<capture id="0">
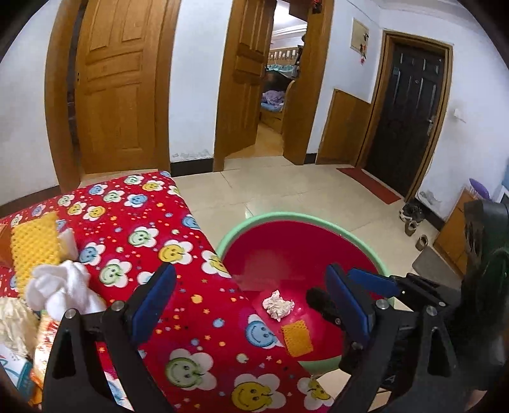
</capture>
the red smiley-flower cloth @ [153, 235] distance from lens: 215 millimetres
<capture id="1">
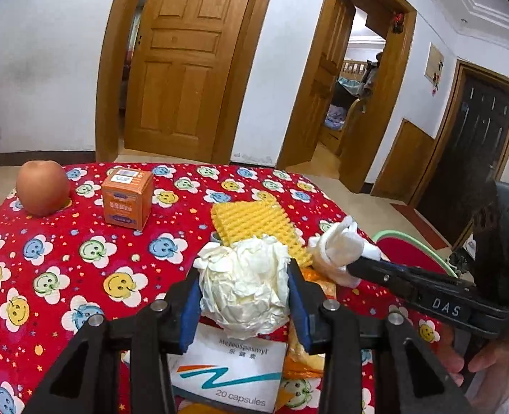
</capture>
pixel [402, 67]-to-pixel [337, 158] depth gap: 1537 millimetres
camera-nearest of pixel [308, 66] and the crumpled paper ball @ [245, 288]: the crumpled paper ball @ [245, 288]
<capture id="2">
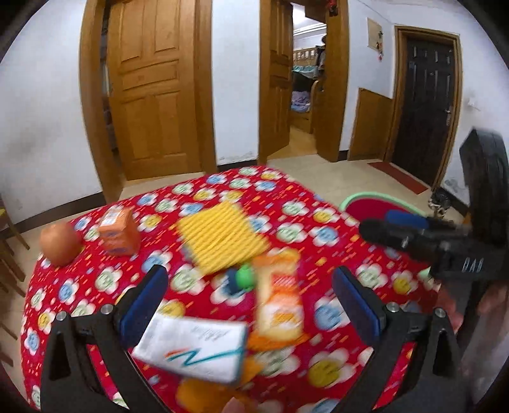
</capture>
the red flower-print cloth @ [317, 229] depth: 269 millimetres
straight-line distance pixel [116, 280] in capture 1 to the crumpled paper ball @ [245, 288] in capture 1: 132 millimetres
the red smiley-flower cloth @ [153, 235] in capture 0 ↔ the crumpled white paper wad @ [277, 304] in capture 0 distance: 315 millimetres
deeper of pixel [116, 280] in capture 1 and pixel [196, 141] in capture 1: pixel [196, 141] in capture 1
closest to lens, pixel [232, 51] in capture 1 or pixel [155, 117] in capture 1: pixel [232, 51] in capture 1
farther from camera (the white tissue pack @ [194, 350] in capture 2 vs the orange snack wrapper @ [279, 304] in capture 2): the orange snack wrapper
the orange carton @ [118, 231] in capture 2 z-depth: 196 millimetres
